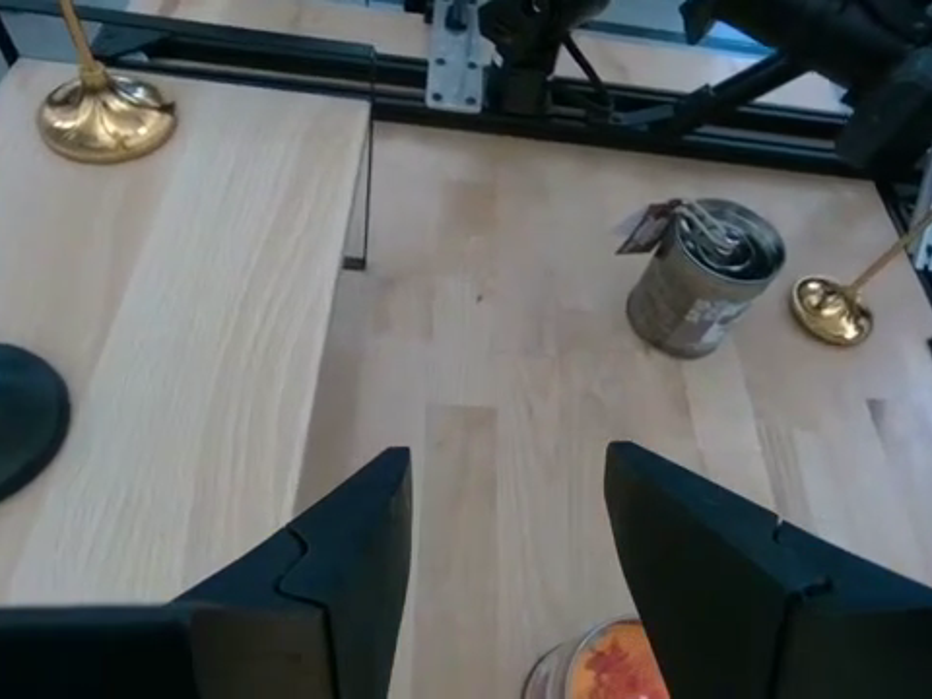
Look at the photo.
**Before grasping, in my camera's picture, do I need to go up or down to point straight at the orange candle jar at (602, 666)?
[A] down
[B] up**
A

**What lateral correction lines the TCP up with the orange candle jar at (602, 666)?
[A] left 6 cm
[B] right 6 cm**
B

**How far forward along the gripper's axis does the orange candle jar at (602, 666) sit relative to the gripper's fingertips?
[A] 6 cm
[B] 12 cm**
B

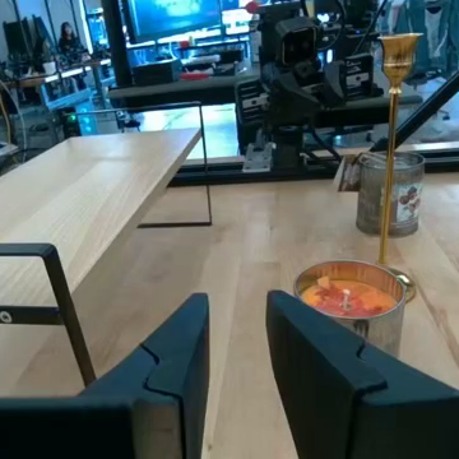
**What lateral correction lines the TCP up with the orange candle jar at (349, 288)?
[A] left 11 cm
[B] right 11 cm**
B

**How far forward along the gripper's axis does the orange candle jar at (349, 288) sit relative to the gripper's fingertips?
[A] 9 cm
[B] 18 cm
[C] 13 cm**
B

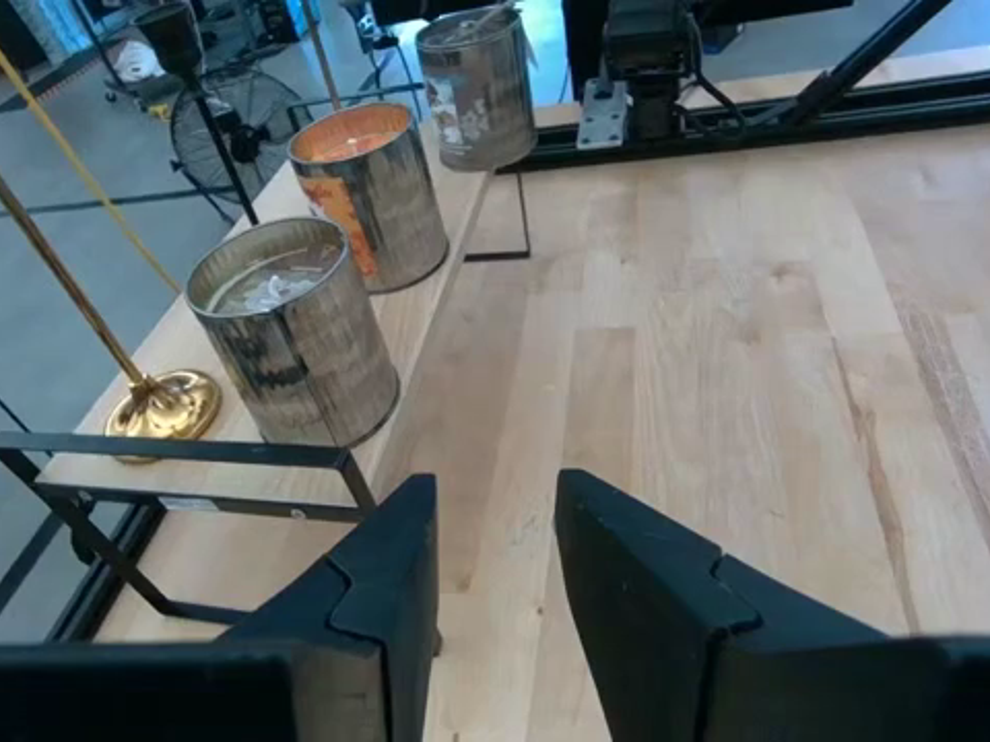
**What lateral correction lines the TCP up with the gold stem at (130, 369)?
[A] right 17 cm
[B] left 17 cm**
B

**How far forward along the gripper's axis does the gold stem at (130, 369) sit relative to the gripper's fingertips?
[A] 44 cm
[B] 138 cm
[C] 24 cm
[D] 78 cm**
C

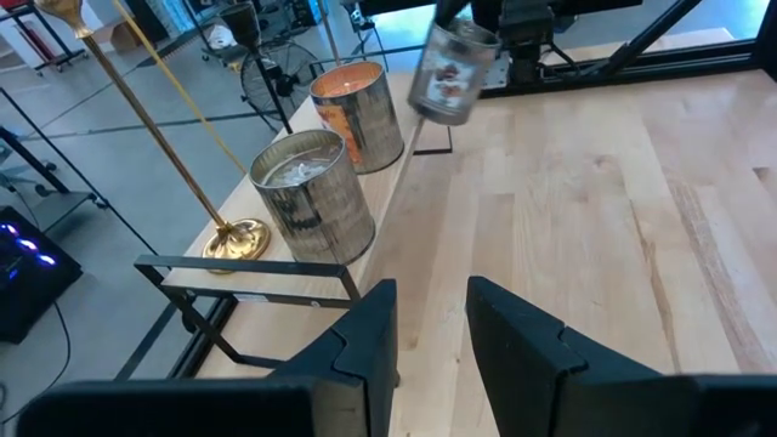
**What lateral correction lines the TCP up with the gold stem at (220, 223)?
[A] left 17 cm
[B] right 17 cm**
A

**How far forward along the gripper's axis does the gold stem at (220, 223) sit relative to the gripper's fingertips?
[A] 24 cm
[B] 7 cm
[C] 13 cm**
A

